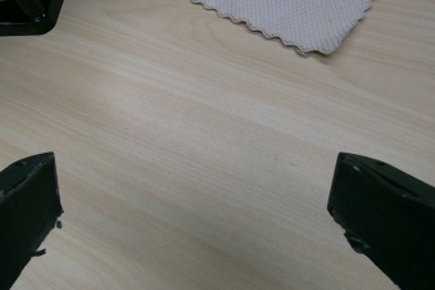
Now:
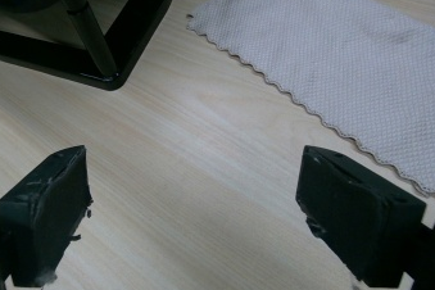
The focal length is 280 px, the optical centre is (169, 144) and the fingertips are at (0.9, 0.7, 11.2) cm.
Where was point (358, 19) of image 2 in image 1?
out of view
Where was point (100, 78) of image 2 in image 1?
[26, 23]
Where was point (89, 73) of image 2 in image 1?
[10, 21]
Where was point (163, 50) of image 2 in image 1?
out of view
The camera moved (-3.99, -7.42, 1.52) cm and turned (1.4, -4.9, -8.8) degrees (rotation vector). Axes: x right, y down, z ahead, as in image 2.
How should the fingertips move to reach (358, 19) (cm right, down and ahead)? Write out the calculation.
Same point in image 1: out of view, so can't triangulate
Depth by eye ≈ 24.2 cm
Right of the camera ≈ 16.6 cm
Down from the camera ≈ -10.9 cm
From the fingertips = (right, down, depth) − fingertips = (16.6, -10.9, 24.2) − (0.9, 0.7, 11.2) = (15.7, -11.6, 13.0) cm
Between the fingers? no
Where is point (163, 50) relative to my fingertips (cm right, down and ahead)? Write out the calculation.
Same point in image 1: out of view, so can't triangulate
Depth by eye ≈ 25.9 cm
Right of the camera = (x − centre x) × depth / focal length = (163 − 169) × 25.9 / 280 = -0.6 cm
Down from the camera = (y − centre y) × depth / focal length = (50 − 144) × 25.9 / 280 = -8.7 cm
From the fingertips = (right, down, depth) − fingertips = (-0.6, -8.7, 25.9) − (0.9, 0.7, 11.2) = (-1.5, -9.4, 14.7) cm
Between the fingers? no
